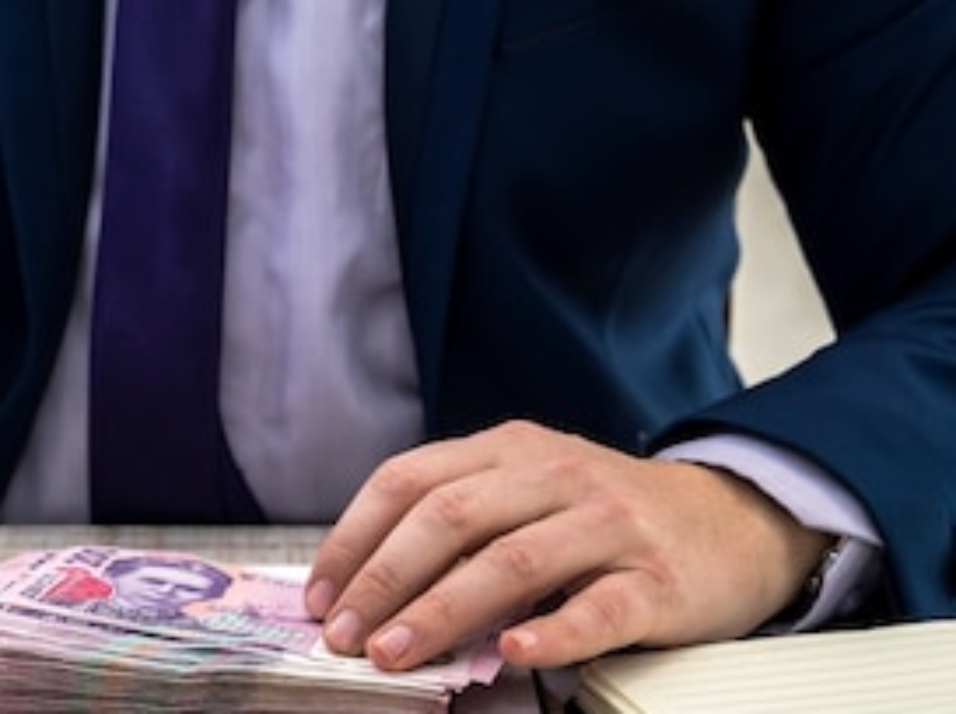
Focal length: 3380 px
the shirt cuff width estimate (m) = 0.067
estimated 3D distance, the stack of banknotes seen at 155,666 to the shirt cuff seen at 810,512 (m) = 0.232
